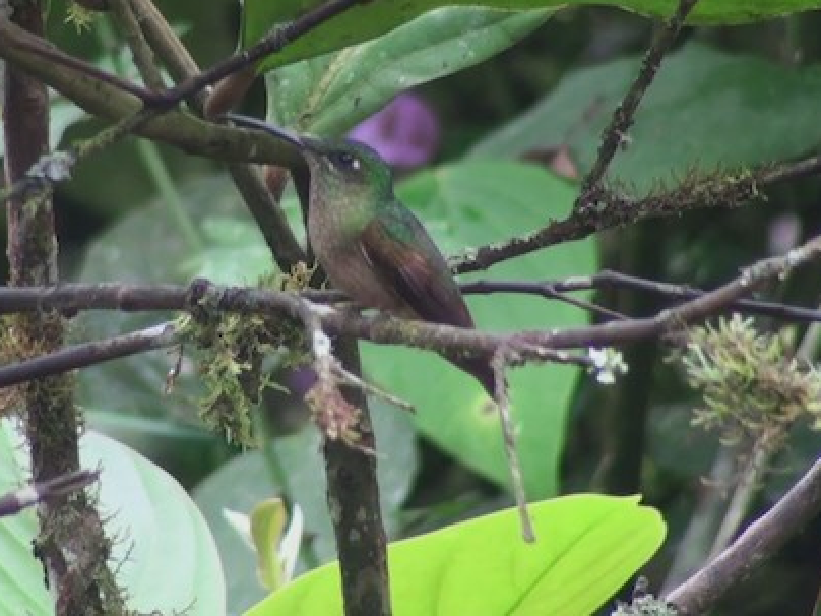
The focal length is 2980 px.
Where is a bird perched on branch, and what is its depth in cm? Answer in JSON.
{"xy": [374, 238], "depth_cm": 81.7}
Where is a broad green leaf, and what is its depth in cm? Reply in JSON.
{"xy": [693, 114], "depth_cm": 115.8}
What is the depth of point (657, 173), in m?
1.129
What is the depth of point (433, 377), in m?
1.030
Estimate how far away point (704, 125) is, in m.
1.160
